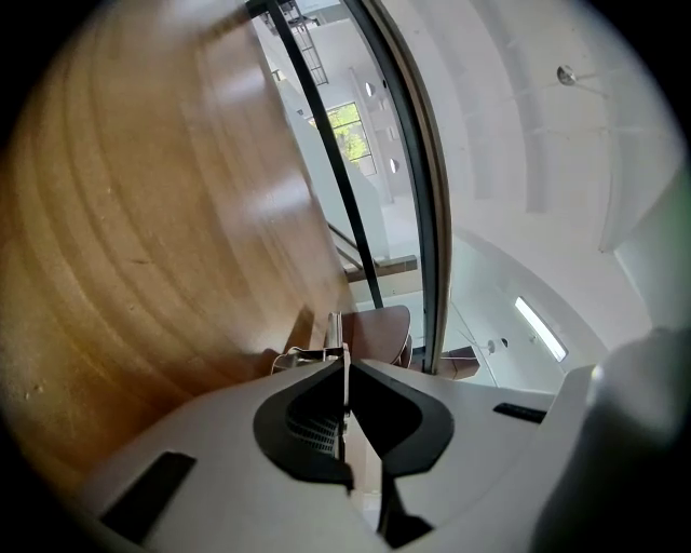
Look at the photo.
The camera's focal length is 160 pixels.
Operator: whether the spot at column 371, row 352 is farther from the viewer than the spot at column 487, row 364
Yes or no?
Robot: No
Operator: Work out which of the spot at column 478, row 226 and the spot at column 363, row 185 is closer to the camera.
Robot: spot at column 363, row 185
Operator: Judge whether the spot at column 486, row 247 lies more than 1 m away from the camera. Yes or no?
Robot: Yes
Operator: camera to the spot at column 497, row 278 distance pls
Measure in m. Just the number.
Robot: 2.85
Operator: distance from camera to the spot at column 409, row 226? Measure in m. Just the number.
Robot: 3.53
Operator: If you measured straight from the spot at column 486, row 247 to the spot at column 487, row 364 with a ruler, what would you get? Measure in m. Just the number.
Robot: 2.04
